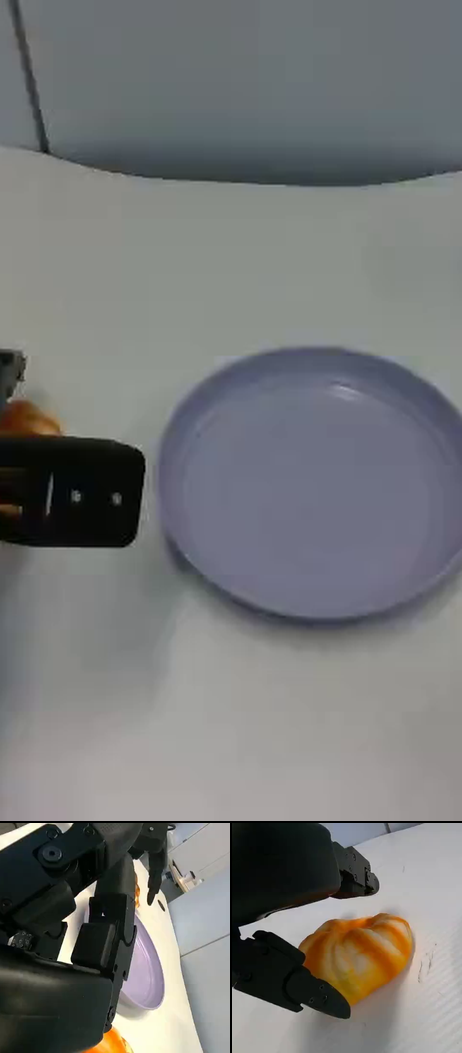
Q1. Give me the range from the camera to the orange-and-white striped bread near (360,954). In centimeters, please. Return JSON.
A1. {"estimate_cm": 13.7}

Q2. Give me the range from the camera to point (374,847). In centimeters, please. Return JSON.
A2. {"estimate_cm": 38.3}

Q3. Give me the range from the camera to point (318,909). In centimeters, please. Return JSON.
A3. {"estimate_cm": 30.8}

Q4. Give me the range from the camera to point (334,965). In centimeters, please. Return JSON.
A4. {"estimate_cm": 13.3}

